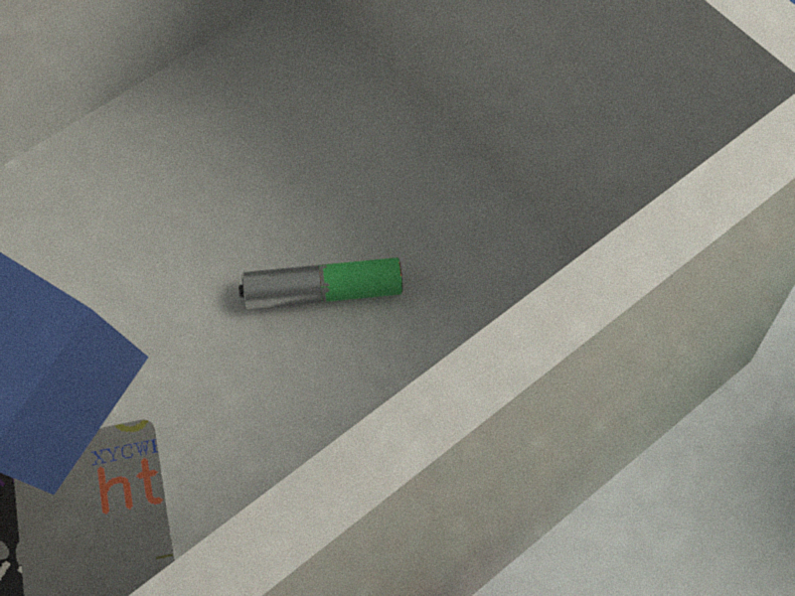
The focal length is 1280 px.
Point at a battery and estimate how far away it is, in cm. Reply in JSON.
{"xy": [321, 283], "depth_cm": 35.2}
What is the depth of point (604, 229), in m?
0.351
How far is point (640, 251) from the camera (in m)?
0.233
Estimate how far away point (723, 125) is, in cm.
28.2
